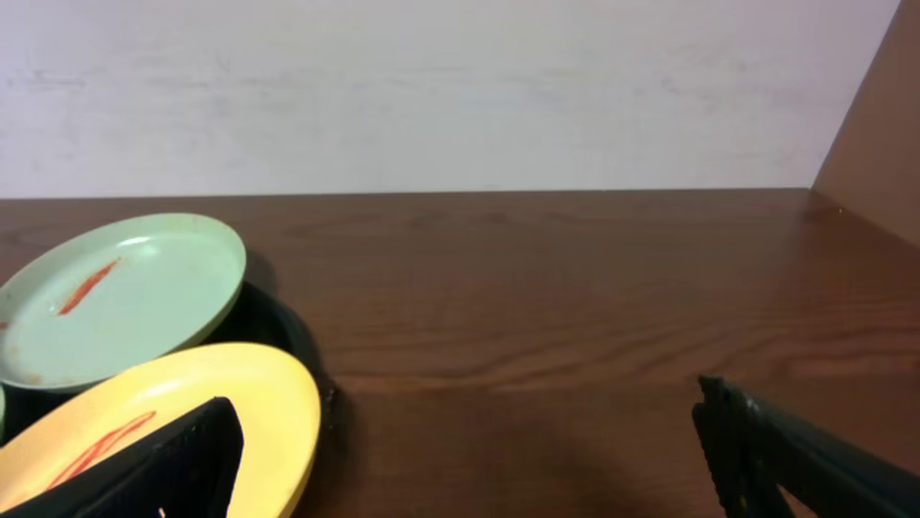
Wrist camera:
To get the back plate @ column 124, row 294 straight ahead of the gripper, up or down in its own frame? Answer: Down.
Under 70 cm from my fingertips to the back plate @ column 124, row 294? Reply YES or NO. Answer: YES.
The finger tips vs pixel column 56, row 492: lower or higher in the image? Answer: Higher.
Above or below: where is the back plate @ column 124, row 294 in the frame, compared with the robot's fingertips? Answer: Above.
